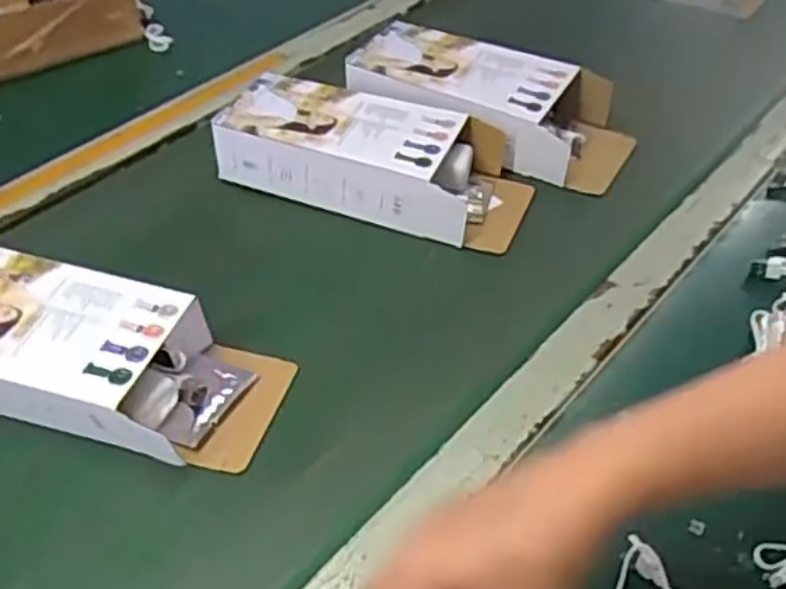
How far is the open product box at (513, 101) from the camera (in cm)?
71.4
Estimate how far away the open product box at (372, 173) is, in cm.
65.4
